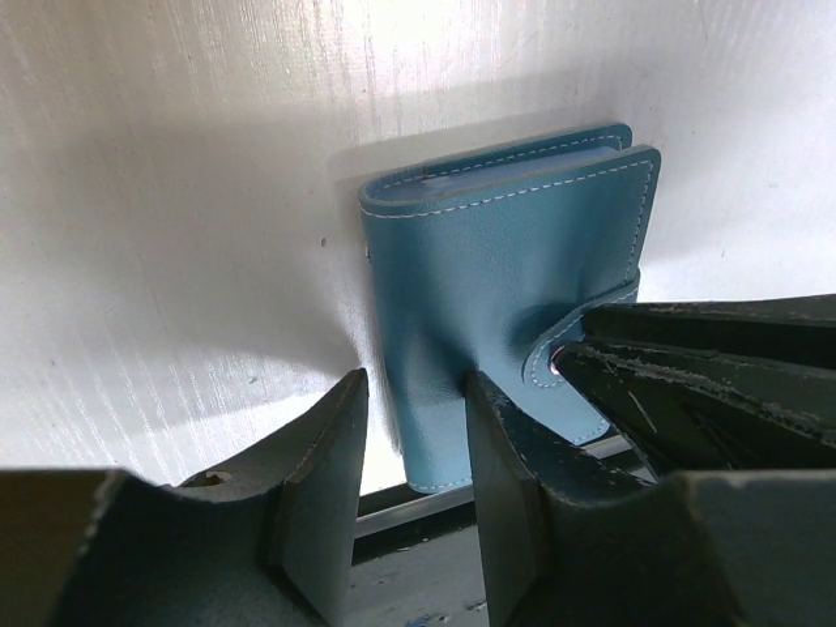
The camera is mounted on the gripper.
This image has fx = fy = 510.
The blue wallet at pixel <498, 242> appears at a camera distance of 12.6 cm.
The left/right displacement of the blue wallet at pixel <498, 242> relative to the tool tip is 2.0 cm right.
